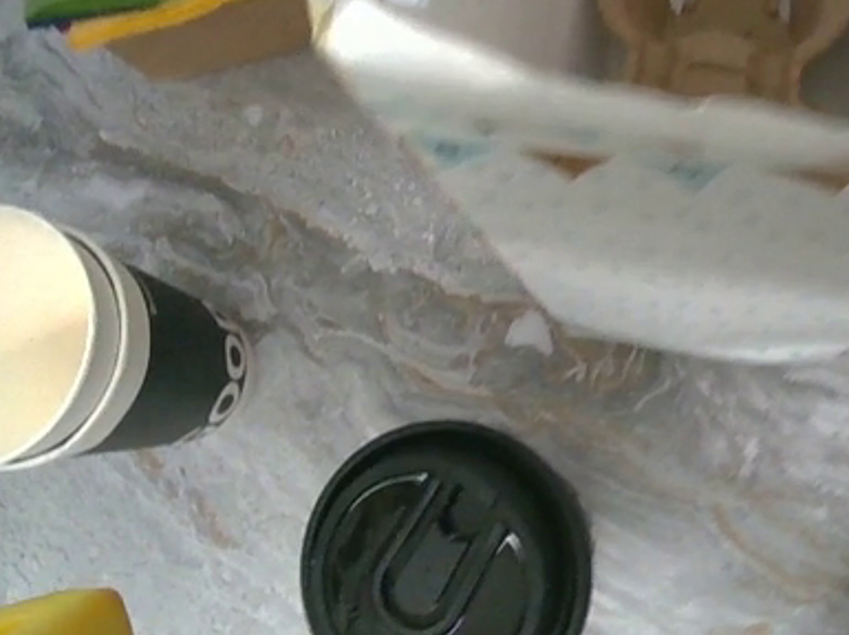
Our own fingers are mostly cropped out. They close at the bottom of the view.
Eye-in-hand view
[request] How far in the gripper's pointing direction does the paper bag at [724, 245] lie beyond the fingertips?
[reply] Approximately 10.1 centimeters
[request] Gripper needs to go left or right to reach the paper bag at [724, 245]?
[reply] Right
